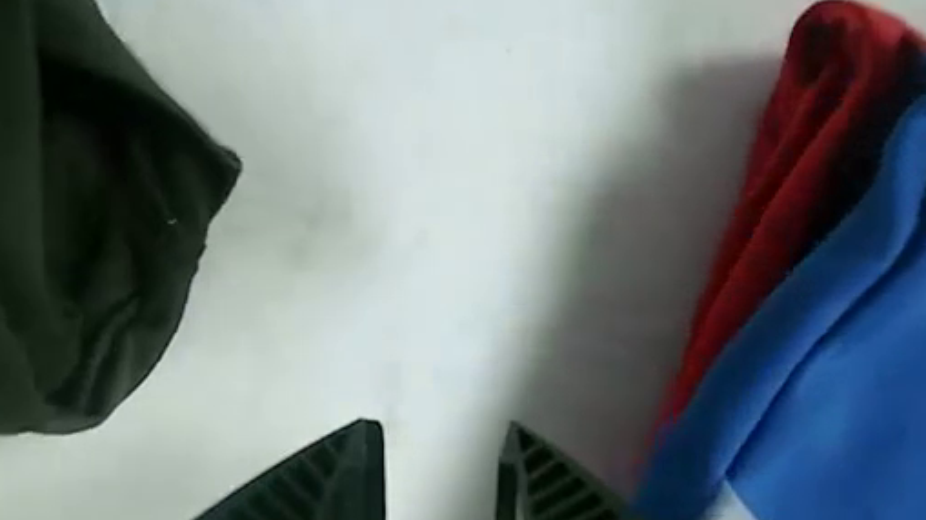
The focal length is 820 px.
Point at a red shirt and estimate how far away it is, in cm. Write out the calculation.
Pixel: (775, 206)
Endpoints: (682, 353), (880, 9)
Size in pixels = sqrt((880 - 682)^2 + (353 - 9)^2) = 397 px
Actual size ≈ 7.2 cm
Depth = focal length * actual size / size in pixels = 820 * 7.2 / 397 = 14.9 cm
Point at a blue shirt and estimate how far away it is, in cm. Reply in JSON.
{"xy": [866, 408], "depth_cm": 13.3}
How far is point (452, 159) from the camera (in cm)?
16.7
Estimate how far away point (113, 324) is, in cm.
16.0
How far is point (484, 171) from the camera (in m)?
0.168
